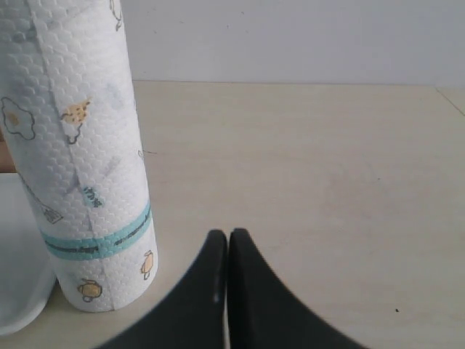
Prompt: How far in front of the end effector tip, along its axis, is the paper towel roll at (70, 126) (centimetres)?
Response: 9.5

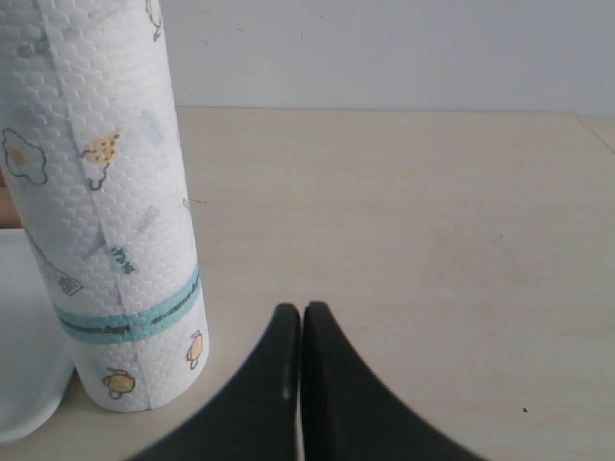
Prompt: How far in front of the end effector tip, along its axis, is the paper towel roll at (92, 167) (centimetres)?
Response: 9.6

